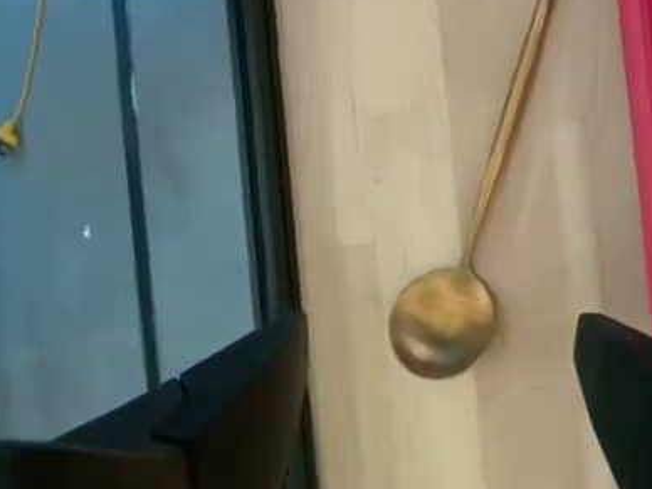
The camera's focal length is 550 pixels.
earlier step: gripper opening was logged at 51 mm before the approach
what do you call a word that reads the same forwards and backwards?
a palindrome

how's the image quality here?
it's fairly bright but a bit soft and blurry.

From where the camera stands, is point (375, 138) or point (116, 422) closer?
Looks like point (116, 422).

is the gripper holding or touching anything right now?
no, the gripper looks open and empty.

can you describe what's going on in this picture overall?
a gold-coloured spoon with a long handle lies on a light wooden surface, with dark gripper fingers showing at the bottom. on the left is a bluish-grey area with dark lines and a bit of yellow cord, and there's a strip of pink along the right edge.

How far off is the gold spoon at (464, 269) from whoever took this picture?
It's about 10.1 inches away.

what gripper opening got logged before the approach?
51 mm

